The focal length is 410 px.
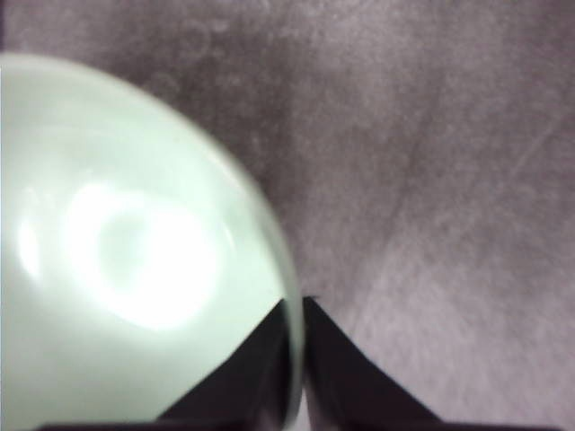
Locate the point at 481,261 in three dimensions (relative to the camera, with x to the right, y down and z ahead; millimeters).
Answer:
(66, 17, 144)

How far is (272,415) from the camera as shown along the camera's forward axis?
84 mm

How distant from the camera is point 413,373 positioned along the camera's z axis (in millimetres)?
154

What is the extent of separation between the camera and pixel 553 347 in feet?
0.473

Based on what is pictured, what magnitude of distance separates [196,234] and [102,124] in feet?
0.158

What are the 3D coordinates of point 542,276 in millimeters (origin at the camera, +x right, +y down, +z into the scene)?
(86, 21, 142)

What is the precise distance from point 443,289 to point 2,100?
0.516 ft

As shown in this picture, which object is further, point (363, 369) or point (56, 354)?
point (56, 354)

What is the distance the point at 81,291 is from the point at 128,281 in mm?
19

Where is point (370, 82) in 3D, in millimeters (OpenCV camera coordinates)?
(26, -46, 142)

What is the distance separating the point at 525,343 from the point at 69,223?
0.559 ft

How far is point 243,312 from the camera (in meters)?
0.143

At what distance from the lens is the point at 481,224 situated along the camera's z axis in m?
0.143

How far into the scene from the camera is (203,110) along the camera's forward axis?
15.3 cm

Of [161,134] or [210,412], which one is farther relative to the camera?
[161,134]

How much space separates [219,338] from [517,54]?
14.1 centimetres

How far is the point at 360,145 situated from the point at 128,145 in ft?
0.263

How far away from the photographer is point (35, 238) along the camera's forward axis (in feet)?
0.490

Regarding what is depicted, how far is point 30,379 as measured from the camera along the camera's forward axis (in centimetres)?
14.4

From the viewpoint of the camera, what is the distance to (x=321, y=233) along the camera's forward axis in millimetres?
152

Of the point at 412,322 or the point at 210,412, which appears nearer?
the point at 210,412
